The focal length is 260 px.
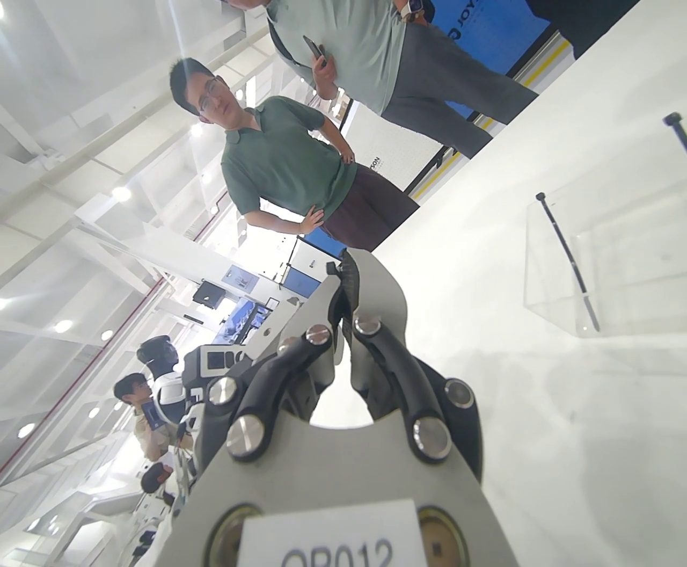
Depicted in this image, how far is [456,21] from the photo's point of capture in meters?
1.501

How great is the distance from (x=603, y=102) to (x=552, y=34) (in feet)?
6.488

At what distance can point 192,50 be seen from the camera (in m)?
3.087

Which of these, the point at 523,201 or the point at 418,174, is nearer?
the point at 523,201

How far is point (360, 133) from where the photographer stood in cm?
234.1

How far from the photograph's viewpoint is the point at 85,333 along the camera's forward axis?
3.544 m

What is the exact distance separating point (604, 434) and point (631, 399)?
0.074 ft

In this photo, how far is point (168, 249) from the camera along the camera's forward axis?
3261 mm

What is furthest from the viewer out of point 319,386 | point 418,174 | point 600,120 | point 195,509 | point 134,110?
point 134,110

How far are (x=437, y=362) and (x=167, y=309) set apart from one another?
5173mm

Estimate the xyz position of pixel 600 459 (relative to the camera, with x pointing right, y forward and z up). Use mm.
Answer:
(127, 121, -96)

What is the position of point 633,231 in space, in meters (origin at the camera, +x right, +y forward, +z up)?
(0.184, 0.156, 0.026)

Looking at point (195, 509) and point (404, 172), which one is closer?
point (195, 509)

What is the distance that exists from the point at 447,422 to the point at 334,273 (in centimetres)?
8.0

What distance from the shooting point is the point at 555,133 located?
264mm

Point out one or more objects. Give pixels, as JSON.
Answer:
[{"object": "spare tie", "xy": [569, 262]}, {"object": "clear box", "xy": [634, 302]}]

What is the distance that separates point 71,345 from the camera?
11.087 feet

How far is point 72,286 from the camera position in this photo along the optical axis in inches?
122.19
